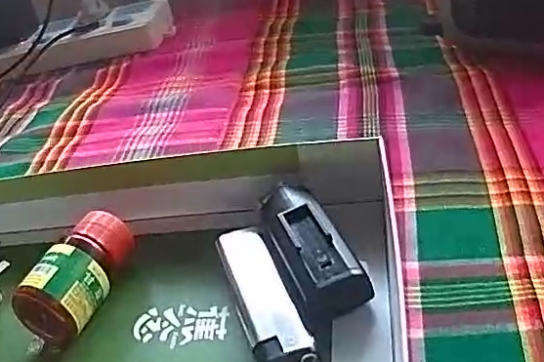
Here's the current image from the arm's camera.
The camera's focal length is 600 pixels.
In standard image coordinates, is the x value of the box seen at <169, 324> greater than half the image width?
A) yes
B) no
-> B) no
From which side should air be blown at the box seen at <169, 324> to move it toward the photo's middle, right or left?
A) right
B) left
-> B) left
